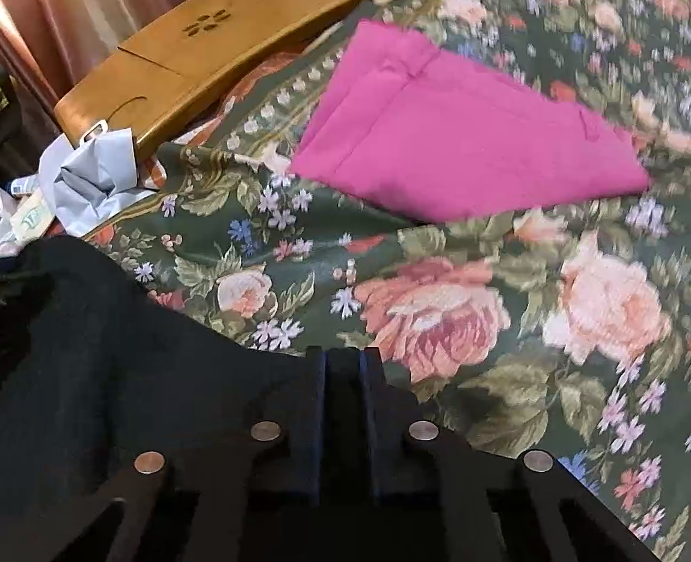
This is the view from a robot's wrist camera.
Question: camera to pixel 421,368 distance pls
In centimeters, please. Number only.
Answer: 13.3

Question: How far off is the wooden lap table at 204,44 from whoever took this picture in centimeters? Number only.
Answer: 39.4

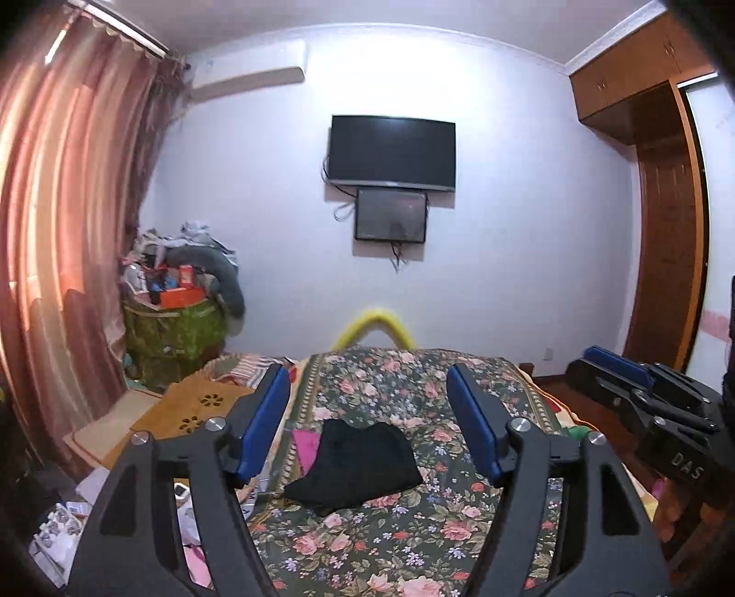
Question: camera to the TV at 393,154 distance pls
In centimeters, please. Number only.
Answer: 142.2

Question: How far off is the dark pants at 355,464 from whoever took this picture in centimeters? Number only.
Answer: 49.5

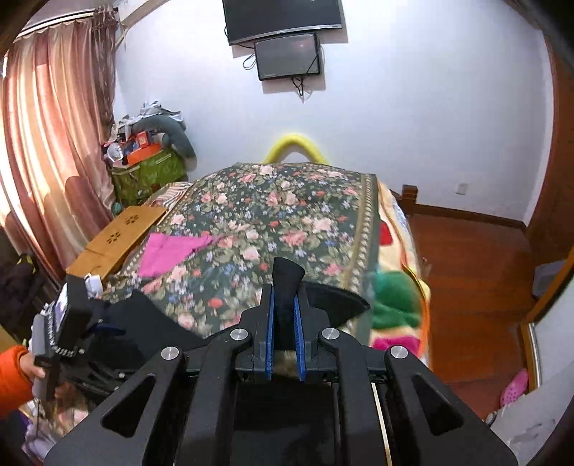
Question: camera to the pants at 287,283 distance pls
In centimeters, please. Number only.
Answer: 12.5

Question: How far off is pixel 354,386 from whoever took this picture in centimeters? Number only.
Answer: 5.3

